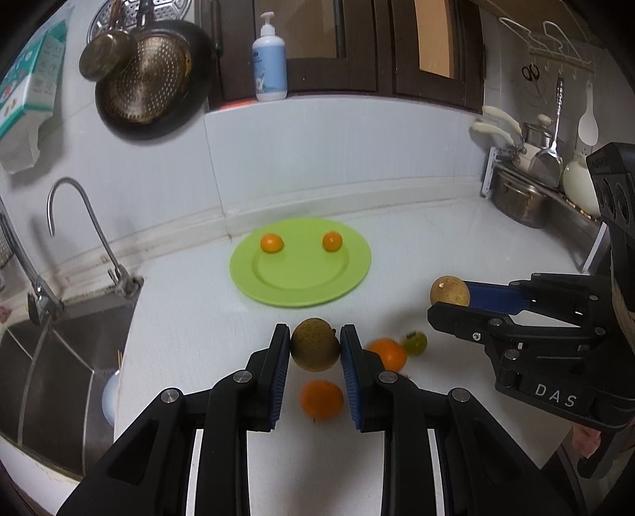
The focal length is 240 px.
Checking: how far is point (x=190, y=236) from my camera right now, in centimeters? 43.5 cm, roughly.
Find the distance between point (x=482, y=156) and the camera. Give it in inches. The depth is 20.8 in.
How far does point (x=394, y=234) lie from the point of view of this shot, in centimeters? About 43.9 cm from the camera.
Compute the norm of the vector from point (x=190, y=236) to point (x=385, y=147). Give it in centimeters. 43.9 cm or so.
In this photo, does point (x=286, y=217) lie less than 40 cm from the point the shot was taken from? no
